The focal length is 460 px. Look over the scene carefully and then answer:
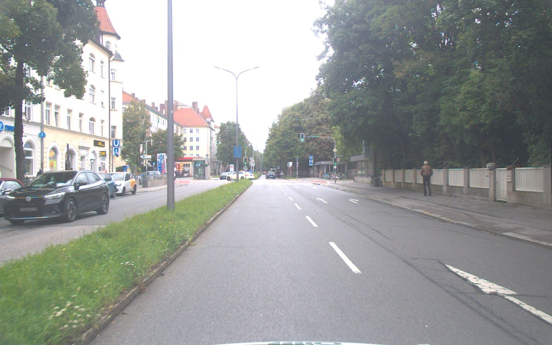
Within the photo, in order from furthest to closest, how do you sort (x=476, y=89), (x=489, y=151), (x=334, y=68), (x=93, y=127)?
1. (x=93, y=127)
2. (x=334, y=68)
3. (x=489, y=151)
4. (x=476, y=89)

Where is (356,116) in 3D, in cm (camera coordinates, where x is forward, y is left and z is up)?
(3006, -491, 328)

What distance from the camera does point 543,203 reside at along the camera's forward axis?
57.2 ft

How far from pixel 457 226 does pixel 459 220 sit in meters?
1.62

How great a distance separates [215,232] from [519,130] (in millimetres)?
18789

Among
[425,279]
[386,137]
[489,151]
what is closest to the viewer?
[425,279]

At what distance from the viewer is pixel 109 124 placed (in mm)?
58497

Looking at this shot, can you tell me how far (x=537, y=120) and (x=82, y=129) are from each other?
45.7 m

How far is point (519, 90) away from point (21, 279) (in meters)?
16.5

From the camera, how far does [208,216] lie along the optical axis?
40.3ft

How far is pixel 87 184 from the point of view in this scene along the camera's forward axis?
51.5ft

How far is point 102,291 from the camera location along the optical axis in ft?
15.4

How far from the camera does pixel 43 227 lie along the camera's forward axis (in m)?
13.5

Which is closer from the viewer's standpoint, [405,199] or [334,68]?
[405,199]

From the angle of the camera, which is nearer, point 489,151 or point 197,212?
point 197,212

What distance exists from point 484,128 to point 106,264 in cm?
1862

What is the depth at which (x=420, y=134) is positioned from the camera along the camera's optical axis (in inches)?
1060

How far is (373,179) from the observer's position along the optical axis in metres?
42.9

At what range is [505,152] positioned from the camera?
23.2 metres

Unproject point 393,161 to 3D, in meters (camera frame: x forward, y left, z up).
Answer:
(38.09, -9.23, 0.62)

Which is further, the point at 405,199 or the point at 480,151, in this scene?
the point at 405,199

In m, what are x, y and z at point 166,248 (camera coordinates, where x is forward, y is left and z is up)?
(7.57, 1.87, -1.22)

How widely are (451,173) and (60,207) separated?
20110mm
